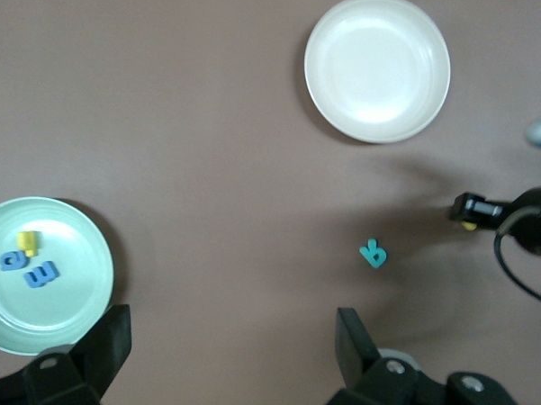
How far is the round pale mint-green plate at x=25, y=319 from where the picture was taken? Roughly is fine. Approximately 453 mm.
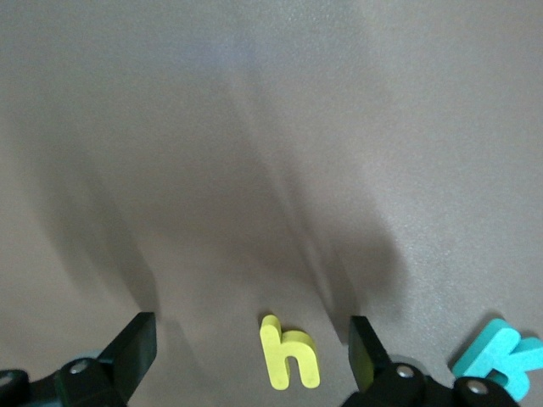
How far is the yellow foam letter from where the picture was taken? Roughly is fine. Approximately 146 mm.
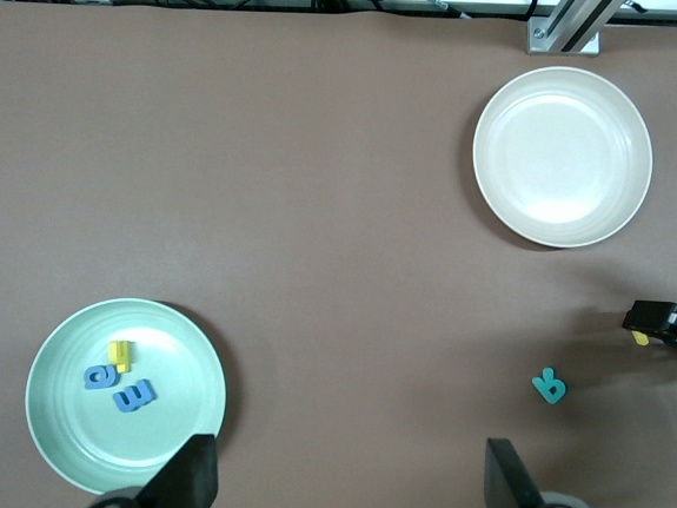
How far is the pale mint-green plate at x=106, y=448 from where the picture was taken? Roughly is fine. Approximately 473 mm.
